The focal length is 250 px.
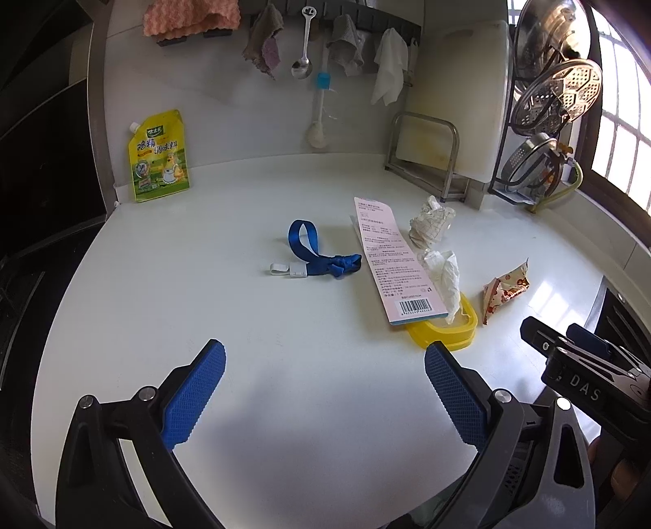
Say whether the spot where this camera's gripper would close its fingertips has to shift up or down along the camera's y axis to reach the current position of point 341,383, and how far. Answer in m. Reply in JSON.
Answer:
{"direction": "down", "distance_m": 0.044}

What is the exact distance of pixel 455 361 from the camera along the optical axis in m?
0.088

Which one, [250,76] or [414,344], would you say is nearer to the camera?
[414,344]

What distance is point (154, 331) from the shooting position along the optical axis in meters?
0.180

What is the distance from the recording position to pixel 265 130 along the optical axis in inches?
18.16

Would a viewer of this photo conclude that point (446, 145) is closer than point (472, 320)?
No

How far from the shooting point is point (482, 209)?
1.532 feet

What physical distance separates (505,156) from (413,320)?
1.539ft

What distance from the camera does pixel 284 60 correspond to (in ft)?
1.208

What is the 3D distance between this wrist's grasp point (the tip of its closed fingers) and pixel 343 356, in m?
0.063

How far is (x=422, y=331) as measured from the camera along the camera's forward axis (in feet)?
0.628

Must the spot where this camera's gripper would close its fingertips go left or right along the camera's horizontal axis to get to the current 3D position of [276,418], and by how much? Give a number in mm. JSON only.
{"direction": "left", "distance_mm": 32}

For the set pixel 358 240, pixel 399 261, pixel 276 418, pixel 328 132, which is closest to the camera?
pixel 276 418

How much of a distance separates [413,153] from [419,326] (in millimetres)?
476

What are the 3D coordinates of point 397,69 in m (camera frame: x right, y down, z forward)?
(0.152, -0.433, 0.383)

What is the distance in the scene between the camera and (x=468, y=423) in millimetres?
64

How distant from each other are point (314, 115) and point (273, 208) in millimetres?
273

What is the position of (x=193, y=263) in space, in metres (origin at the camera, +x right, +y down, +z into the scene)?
(-0.151, -0.010, 0.258)

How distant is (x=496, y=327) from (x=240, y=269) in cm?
27.9

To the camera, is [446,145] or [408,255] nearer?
[408,255]

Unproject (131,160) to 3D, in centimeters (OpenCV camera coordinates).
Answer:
(-39.3, -22.6, 35.2)

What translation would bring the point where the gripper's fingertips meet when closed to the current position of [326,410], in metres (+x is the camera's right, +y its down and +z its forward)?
(0.000, 0.057, 0.018)

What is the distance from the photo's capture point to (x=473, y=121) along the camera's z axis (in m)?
0.347

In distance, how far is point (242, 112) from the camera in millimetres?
416

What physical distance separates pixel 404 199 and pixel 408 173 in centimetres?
13.9

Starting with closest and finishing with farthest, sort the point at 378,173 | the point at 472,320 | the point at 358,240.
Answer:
the point at 472,320, the point at 358,240, the point at 378,173

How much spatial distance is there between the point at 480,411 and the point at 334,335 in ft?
0.480
